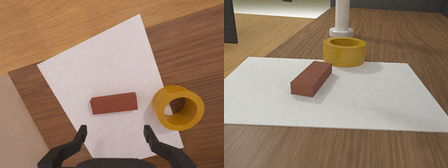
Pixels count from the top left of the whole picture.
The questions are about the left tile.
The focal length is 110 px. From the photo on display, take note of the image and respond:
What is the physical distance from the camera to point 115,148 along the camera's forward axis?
1.180 ft

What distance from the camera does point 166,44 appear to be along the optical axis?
26.6cm

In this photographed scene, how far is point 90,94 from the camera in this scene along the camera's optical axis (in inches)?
12.24

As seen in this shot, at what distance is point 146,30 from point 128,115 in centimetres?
23.7

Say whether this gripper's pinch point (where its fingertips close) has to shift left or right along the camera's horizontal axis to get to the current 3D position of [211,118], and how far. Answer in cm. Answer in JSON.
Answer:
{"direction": "right", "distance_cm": 28.4}

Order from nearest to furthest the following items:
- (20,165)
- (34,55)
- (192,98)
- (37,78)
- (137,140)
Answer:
1. (192,98)
2. (37,78)
3. (137,140)
4. (20,165)
5. (34,55)

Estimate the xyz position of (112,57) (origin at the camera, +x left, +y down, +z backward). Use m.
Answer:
(-0.002, -0.069, -0.279)

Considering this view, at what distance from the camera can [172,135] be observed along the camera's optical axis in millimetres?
334

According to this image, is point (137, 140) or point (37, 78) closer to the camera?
point (37, 78)

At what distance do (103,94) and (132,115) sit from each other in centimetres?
10.9

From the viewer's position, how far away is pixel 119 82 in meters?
0.30

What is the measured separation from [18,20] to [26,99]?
0.92m

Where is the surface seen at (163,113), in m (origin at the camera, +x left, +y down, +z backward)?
(-0.125, 0.073, -0.262)

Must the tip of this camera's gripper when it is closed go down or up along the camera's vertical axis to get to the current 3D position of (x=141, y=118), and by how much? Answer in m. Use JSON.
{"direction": "down", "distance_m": 0.039}

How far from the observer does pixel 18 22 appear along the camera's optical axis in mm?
871

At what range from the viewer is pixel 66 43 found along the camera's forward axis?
2.939ft

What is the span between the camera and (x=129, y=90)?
0.30 m

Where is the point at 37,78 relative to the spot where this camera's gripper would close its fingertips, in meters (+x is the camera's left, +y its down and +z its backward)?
(0.219, -0.081, -0.154)

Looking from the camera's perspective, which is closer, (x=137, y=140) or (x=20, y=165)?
(x=137, y=140)

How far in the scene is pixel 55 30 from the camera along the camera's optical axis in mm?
873

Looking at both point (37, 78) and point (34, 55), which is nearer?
point (37, 78)

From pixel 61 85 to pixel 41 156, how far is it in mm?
554

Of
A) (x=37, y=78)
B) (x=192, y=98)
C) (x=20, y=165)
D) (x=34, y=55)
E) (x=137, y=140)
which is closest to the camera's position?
(x=192, y=98)

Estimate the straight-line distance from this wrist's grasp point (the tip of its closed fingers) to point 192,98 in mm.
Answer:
206

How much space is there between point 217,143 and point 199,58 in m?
0.28

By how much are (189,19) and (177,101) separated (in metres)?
0.21

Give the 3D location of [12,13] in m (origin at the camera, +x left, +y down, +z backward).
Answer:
(0.795, -0.564, -0.856)
